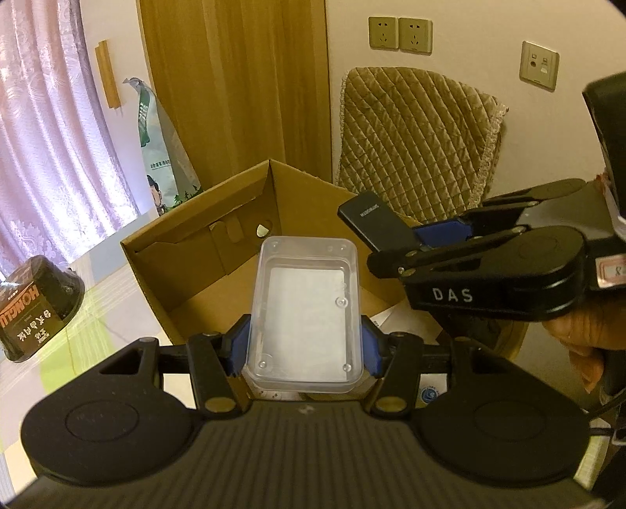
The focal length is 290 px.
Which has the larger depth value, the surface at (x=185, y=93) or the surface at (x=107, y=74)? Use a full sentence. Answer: Of the surface at (x=185, y=93) and the surface at (x=107, y=74), the more remote from the camera is the surface at (x=107, y=74).
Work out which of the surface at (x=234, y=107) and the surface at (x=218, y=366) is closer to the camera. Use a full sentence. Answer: Between the surface at (x=234, y=107) and the surface at (x=218, y=366), the one closer to the camera is the surface at (x=218, y=366).
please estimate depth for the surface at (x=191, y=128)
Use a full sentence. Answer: From the viewpoint of this photo, the surface at (x=191, y=128) is 0.529 meters away.
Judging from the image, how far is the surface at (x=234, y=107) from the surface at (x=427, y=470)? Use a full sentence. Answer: The distance from the surface at (x=234, y=107) to the surface at (x=427, y=470) is 0.672 meters.
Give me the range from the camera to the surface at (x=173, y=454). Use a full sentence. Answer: The estimated depth of the surface at (x=173, y=454) from the camera is 0.041 meters.
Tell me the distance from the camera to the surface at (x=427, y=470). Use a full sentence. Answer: The distance between the lens and the surface at (x=427, y=470) is 0.039 meters.
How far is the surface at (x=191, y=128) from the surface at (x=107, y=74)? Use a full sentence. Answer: The segment joining the surface at (x=191, y=128) and the surface at (x=107, y=74) has a length of 0.420 meters.
